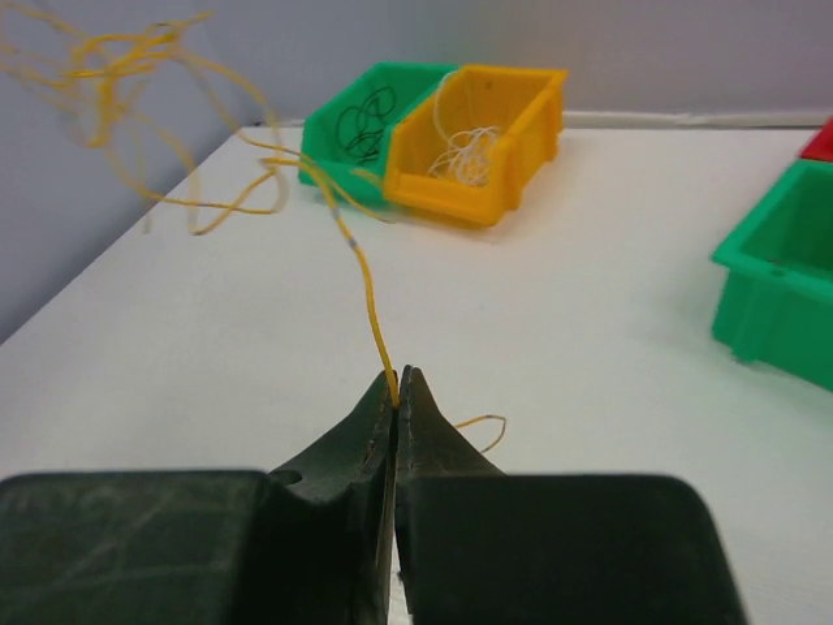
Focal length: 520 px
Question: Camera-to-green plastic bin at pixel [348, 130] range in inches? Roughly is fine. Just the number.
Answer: 23

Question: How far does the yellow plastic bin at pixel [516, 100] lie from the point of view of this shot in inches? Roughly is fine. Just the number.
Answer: 21

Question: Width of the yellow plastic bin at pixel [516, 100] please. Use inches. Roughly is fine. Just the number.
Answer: 7

